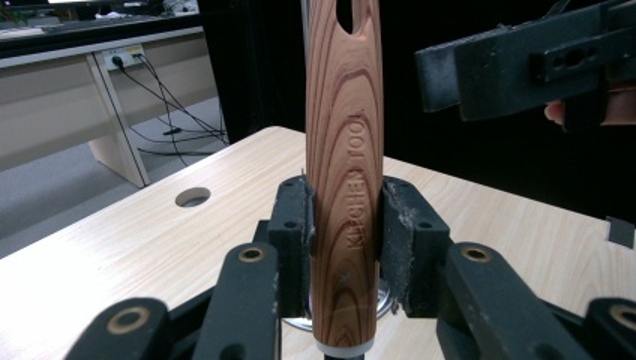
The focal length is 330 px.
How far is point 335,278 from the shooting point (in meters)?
0.09

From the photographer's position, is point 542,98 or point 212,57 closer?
point 542,98

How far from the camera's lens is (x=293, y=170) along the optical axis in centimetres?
50.0

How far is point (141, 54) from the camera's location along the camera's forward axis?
1.38 meters

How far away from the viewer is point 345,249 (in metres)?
0.09

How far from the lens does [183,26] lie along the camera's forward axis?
1.21 metres

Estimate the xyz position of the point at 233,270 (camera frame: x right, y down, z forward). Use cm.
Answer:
(-1.5, 1.7, 6.0)

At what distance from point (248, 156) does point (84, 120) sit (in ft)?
3.88

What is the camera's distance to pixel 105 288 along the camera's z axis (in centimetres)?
32.6

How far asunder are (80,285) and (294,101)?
107.5 centimetres

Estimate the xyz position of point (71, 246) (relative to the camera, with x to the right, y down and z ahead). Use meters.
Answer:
(-0.291, 0.080, 0.382)

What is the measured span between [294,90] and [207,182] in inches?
34.55

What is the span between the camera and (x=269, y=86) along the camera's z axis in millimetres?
1332

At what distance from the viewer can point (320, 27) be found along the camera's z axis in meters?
0.08

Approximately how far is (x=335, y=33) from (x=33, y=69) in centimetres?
154.1

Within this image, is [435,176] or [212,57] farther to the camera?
[212,57]

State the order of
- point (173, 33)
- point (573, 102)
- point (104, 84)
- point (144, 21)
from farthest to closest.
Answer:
point (173, 33) → point (104, 84) → point (144, 21) → point (573, 102)

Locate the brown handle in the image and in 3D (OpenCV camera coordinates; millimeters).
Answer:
(345, 186), at (7, 2, 82)
